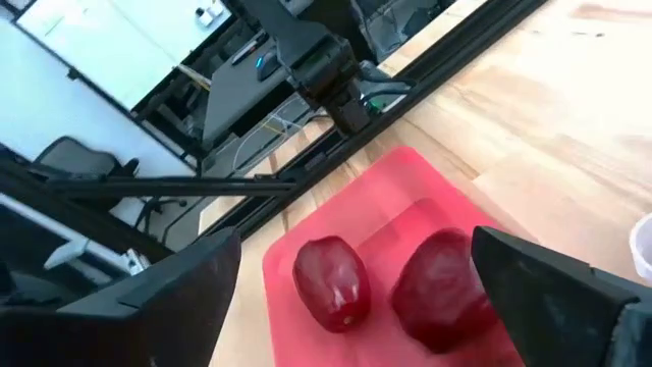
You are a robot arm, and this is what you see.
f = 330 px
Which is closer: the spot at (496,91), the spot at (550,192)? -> The spot at (550,192).
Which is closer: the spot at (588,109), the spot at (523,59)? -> The spot at (588,109).
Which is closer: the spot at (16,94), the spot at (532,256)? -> The spot at (532,256).
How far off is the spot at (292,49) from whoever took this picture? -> 0.40 m.
